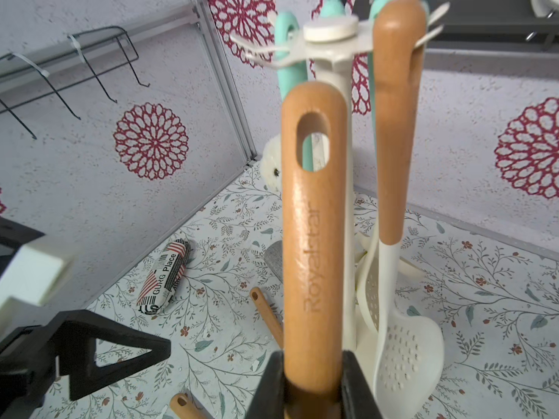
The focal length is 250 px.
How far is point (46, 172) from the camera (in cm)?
48.1
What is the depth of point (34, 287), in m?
0.139
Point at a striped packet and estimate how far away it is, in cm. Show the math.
Position in the image: (165, 275)
Edge pixels: (151, 269), (177, 284)
Size in pixels = √((177 - 151)² + (284 - 269)²) = 30 px
True size ≈ 6.0 cm
Distance = focal length · true size / size in pixels = 250 · 6.0 / 30 = 50.0 cm
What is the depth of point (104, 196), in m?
0.572
